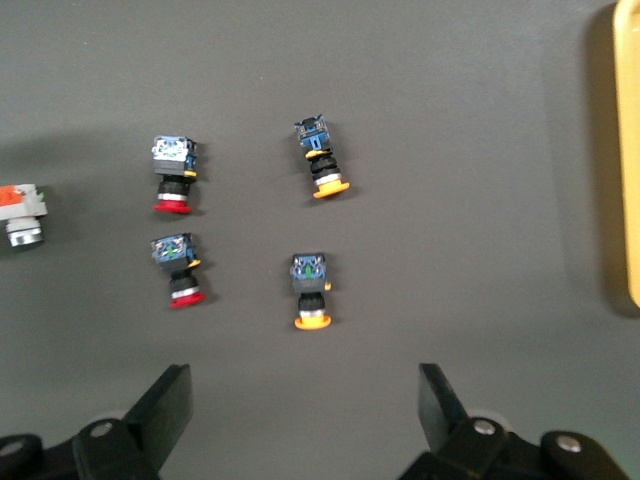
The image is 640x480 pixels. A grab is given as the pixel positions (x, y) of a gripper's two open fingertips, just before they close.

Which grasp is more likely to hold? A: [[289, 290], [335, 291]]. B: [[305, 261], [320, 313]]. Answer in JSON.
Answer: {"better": "A", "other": "too_narrow"}

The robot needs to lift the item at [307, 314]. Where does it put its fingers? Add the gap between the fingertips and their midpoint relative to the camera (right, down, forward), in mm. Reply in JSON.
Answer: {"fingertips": [[286, 289], [340, 286]], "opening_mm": 60, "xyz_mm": [-11, 51, 427]}

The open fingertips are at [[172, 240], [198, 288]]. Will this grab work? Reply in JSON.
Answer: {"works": false, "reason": "too_narrow"}

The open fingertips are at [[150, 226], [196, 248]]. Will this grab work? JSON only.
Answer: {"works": false, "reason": "finger_hits_object"}

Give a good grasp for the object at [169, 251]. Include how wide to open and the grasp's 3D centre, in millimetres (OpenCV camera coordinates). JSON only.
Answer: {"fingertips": [[149, 272], [220, 257]], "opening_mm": 84, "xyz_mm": [-153, 26, 428]}

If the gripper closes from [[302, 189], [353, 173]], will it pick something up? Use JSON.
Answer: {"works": true}

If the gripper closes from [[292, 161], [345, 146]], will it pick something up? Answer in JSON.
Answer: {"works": true}

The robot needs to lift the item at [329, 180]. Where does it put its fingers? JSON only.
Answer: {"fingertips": [[297, 164], [343, 151]]}

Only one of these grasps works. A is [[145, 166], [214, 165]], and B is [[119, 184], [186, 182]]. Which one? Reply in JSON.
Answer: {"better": "A", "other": "finger_hits_object"}

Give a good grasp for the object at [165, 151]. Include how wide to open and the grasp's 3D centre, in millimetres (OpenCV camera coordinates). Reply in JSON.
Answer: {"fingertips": [[153, 175], [206, 175]], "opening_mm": 58, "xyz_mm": [-153, -71, 415]}

